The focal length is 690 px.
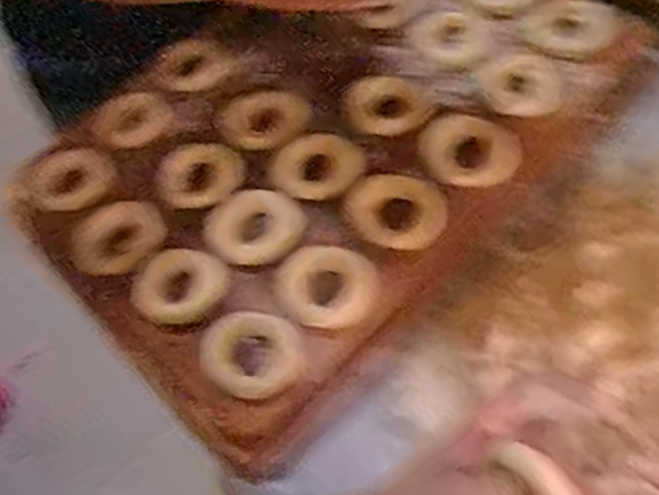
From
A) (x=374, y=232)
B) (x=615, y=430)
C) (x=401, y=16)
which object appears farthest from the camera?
(x=401, y=16)

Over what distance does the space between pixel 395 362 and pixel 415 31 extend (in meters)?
0.369

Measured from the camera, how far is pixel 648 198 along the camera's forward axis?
65.6 cm

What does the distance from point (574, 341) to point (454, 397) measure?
4.56 inches

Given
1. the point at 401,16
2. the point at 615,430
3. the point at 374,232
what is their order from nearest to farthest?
the point at 615,430 < the point at 374,232 < the point at 401,16

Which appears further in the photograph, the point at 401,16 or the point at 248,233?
the point at 401,16

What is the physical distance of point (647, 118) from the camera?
2.254 ft

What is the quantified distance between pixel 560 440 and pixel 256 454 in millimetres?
253

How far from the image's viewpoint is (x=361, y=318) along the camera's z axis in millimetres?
611

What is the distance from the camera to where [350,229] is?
0.643 m

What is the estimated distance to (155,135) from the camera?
2.405ft

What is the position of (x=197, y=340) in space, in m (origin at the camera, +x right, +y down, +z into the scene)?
(-0.117, 0.082, 0.611)

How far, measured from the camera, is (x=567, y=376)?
58.5 cm

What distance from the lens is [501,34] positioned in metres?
0.738

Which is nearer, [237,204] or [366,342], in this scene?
[366,342]

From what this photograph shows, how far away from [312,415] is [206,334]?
0.379 feet

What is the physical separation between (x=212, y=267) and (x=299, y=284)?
0.089 m

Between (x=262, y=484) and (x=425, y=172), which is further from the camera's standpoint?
(x=425, y=172)

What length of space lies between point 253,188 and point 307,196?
0.056 meters

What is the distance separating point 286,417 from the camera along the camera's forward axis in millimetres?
586

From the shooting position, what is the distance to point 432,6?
769 millimetres

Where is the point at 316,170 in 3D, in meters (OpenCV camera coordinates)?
(-0.012, -0.075, 0.669)

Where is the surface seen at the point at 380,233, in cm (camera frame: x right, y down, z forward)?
(4.7, -1.3, 64.3)
